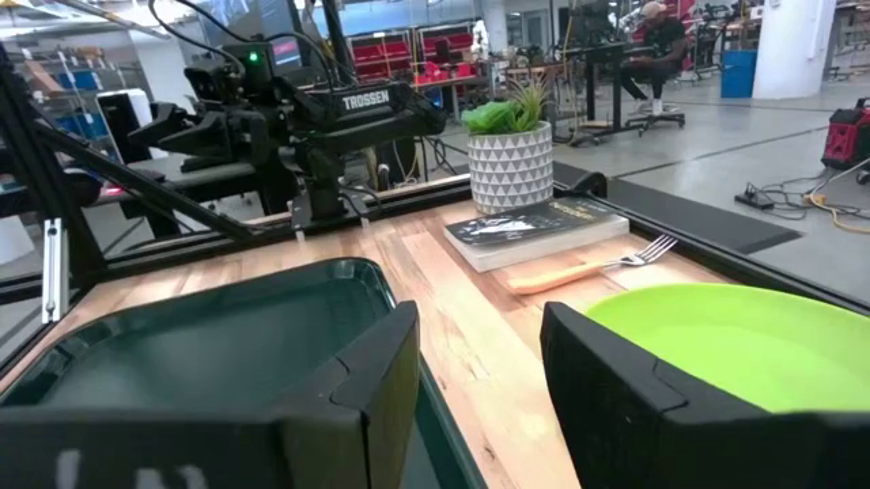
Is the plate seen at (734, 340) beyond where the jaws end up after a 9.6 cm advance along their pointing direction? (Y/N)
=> Y.
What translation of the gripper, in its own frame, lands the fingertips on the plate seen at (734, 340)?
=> Measured from the fingertips in the tool frame, the plate seen at (734, 340) lies 232 mm to the right, 142 mm down and 212 mm forward.
